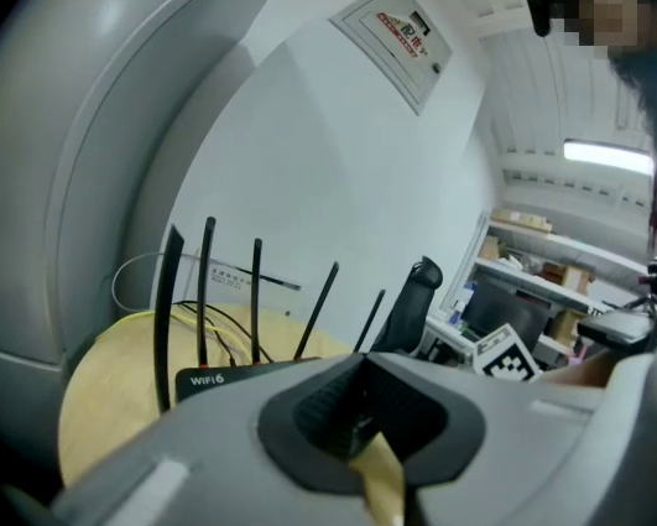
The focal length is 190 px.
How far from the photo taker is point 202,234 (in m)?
0.41

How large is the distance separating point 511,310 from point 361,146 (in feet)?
4.76

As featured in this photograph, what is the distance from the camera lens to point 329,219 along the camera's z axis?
1.789ft

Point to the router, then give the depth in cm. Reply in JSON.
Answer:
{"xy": [218, 379], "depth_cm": 19.7}

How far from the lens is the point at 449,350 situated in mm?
1245

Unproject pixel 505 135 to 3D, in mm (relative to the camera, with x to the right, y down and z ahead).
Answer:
(1793, -1359, 1190)

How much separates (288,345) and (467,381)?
0.40 meters

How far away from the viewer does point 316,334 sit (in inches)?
20.12

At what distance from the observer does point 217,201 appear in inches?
15.95

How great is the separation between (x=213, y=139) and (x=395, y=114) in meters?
0.56

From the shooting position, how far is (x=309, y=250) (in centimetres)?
55.2

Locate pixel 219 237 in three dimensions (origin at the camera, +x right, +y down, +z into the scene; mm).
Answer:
(-269, -63, 434)

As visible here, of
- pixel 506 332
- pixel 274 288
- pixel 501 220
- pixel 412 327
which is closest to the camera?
pixel 506 332

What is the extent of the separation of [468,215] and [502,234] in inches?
19.33

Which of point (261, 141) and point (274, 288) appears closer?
point (261, 141)

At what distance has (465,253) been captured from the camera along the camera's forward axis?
1441 millimetres

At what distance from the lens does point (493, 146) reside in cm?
122.9

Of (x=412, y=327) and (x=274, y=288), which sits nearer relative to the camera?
(x=274, y=288)
